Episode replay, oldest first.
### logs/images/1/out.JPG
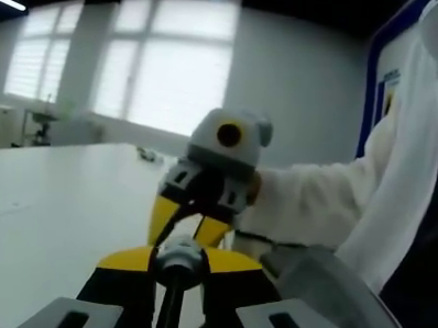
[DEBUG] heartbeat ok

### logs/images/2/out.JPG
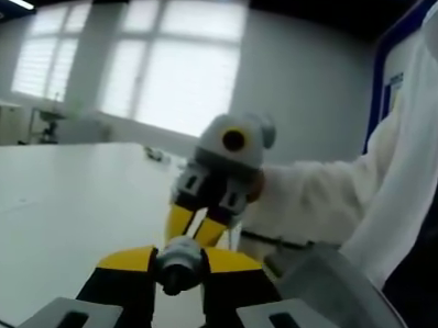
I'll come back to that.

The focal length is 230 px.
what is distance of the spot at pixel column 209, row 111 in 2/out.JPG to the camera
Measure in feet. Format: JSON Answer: {"estimate_ft": 8.0}
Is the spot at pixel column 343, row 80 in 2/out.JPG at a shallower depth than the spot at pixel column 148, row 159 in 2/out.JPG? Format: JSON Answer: {"estimate": false}
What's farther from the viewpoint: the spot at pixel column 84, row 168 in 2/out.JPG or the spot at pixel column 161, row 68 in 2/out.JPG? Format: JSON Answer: {"estimate": "spot at pixel column 161, row 68 in 2/out.JPG"}
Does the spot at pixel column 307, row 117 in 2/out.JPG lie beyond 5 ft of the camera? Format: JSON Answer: {"estimate": true}
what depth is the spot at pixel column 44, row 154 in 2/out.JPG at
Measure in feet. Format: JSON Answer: {"estimate_ft": 3.0}
